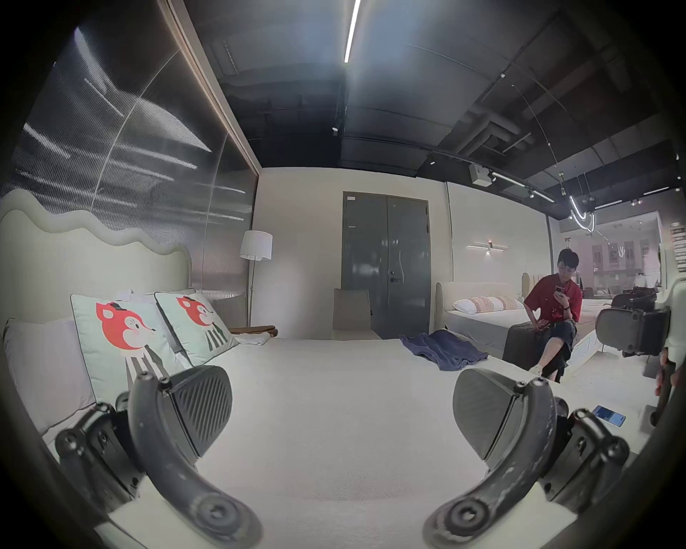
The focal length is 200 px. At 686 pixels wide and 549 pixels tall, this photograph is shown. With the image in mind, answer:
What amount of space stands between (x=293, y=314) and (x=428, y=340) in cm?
208.7

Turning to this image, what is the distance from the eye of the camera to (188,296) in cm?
89.3

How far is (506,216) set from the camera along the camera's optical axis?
3.34 m

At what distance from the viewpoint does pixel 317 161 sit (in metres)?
3.02

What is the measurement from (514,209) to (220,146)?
5.47 metres

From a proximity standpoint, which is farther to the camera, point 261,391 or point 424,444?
point 261,391

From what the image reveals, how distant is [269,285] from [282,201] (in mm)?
1287

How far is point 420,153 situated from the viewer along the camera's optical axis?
2.48 meters

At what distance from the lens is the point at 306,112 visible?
262.7 cm

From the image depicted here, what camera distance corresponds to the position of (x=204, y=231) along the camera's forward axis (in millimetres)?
1618

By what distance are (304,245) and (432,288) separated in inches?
84.03

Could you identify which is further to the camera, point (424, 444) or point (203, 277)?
point (203, 277)

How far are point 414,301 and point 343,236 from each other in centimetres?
150.8

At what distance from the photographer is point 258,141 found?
2.96m

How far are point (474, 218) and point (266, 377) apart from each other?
4.03 m

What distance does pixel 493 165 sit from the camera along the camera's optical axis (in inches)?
126.22

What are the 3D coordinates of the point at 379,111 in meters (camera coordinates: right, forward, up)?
(0.404, 1.774, 1.822)

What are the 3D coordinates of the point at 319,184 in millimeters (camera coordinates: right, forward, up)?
(-381, 3002, 1422)

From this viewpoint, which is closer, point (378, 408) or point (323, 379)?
point (378, 408)

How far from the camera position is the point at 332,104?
7.965 feet

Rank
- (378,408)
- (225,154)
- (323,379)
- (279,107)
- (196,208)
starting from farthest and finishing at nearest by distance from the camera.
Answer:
(279,107) > (225,154) > (196,208) > (323,379) > (378,408)

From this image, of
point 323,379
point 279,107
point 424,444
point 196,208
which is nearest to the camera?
point 424,444

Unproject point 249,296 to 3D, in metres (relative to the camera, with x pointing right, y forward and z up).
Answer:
(-1.333, 2.704, -0.307)
